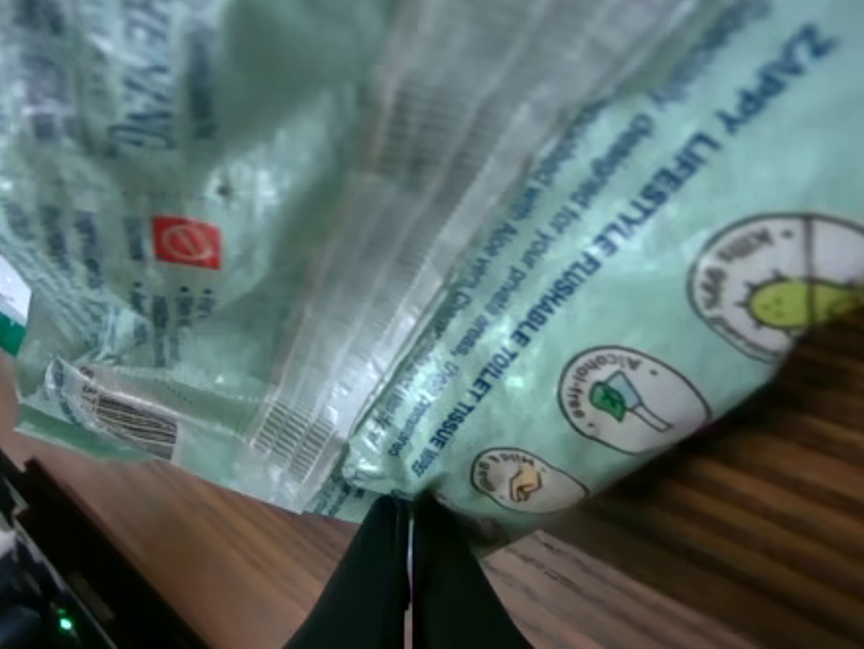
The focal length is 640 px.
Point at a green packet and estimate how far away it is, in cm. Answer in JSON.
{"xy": [815, 148], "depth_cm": 4.6}
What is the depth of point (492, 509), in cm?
8.3
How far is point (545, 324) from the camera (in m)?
0.066
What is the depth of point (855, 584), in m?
0.064
